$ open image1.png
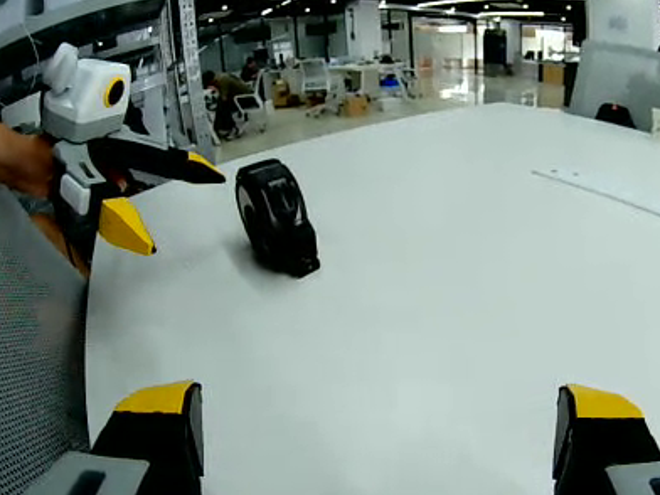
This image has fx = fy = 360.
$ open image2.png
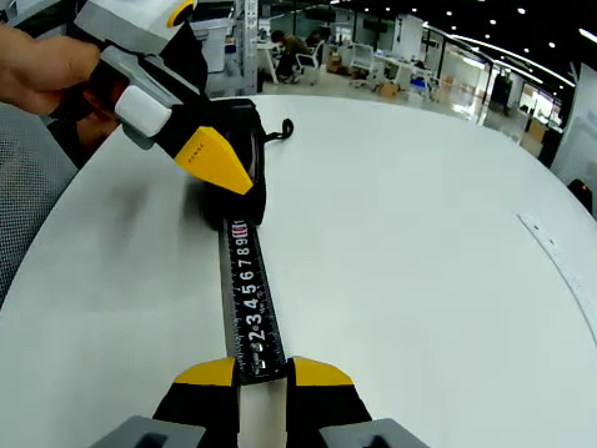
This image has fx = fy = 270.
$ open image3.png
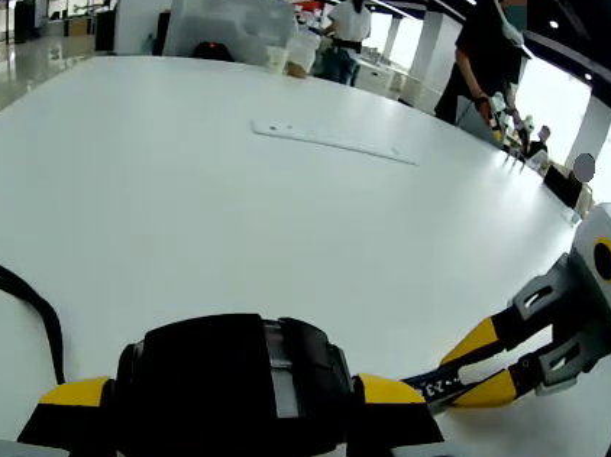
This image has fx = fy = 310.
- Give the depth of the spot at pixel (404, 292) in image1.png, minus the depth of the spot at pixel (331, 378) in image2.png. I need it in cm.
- 17.8 cm.
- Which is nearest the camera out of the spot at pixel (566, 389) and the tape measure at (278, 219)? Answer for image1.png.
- The spot at pixel (566, 389).
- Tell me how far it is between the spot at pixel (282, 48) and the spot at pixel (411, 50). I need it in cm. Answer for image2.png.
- 304.5 cm.
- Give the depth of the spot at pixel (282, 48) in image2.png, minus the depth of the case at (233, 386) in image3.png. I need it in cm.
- 303.1 cm.
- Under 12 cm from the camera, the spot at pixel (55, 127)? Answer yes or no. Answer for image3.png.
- No.
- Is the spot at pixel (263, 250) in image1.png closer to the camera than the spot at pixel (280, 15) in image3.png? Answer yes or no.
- Yes.
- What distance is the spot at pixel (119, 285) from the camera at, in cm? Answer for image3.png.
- 16.7 cm.
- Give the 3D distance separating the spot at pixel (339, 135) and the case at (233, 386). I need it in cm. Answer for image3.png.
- 49.9 cm.
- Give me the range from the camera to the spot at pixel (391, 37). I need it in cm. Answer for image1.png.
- 484.2 cm.
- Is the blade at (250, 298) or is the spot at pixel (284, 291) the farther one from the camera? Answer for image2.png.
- The spot at pixel (284, 291).
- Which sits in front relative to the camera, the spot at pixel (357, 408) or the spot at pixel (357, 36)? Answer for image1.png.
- The spot at pixel (357, 408).
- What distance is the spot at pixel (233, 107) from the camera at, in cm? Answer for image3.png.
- 48.8 cm.
